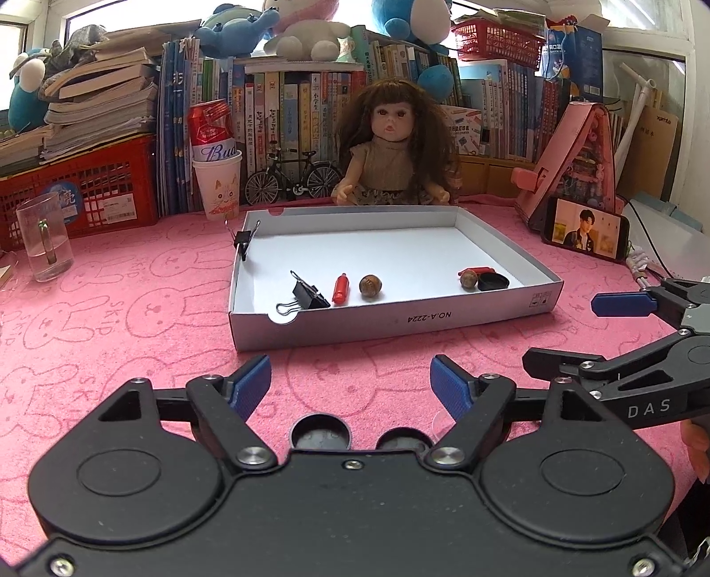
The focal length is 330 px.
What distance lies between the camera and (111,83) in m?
0.333

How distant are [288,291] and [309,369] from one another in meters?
0.100

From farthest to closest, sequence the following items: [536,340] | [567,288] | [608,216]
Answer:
[608,216] > [567,288] > [536,340]

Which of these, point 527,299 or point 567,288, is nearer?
point 527,299

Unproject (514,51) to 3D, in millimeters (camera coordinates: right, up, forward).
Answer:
(367, 518, 551)

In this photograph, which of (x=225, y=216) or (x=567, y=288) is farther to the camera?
(x=225, y=216)

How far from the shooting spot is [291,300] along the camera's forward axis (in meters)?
0.291

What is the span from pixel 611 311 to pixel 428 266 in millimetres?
208

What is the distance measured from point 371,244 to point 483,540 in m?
0.383

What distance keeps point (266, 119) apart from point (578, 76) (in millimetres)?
760

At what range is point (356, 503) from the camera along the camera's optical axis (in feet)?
0.156

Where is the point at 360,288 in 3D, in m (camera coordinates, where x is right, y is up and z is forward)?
(0.006, -0.008, 0.302)

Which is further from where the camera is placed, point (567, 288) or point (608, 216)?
point (608, 216)

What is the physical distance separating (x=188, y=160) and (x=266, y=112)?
0.155m

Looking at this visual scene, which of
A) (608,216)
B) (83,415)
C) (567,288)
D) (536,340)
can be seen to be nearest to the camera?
(83,415)

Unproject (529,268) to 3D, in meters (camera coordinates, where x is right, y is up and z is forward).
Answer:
(0.195, 0.012, 0.331)

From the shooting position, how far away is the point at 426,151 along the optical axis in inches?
18.97

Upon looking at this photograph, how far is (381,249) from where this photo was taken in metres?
0.397

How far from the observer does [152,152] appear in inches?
17.38

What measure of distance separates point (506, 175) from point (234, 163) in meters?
0.537

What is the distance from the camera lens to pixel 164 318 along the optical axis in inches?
10.18

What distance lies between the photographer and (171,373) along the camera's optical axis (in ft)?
0.675

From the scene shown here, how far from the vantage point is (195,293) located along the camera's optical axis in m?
0.297
